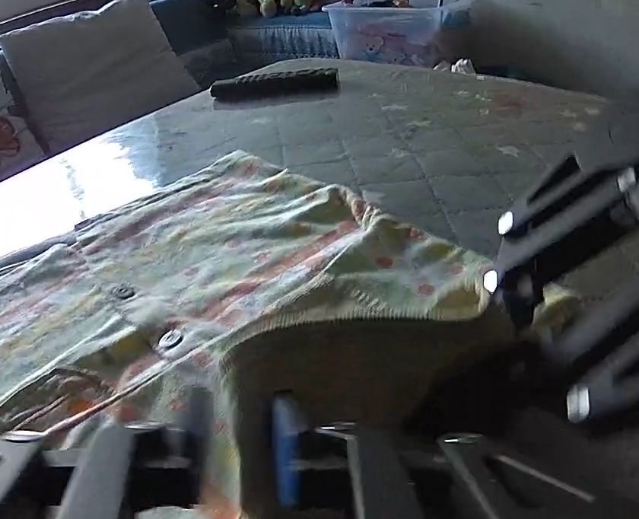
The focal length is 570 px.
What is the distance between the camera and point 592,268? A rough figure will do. About 30 cm.
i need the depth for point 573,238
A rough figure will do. Somewhere near 18 cm.
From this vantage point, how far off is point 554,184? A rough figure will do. Around 20 cm.
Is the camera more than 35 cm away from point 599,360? no
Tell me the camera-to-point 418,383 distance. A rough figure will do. I'd estimate 17 cm.
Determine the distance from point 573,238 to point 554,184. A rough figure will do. About 3 cm, straight-line.
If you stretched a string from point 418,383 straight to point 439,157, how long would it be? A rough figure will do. About 32 cm.
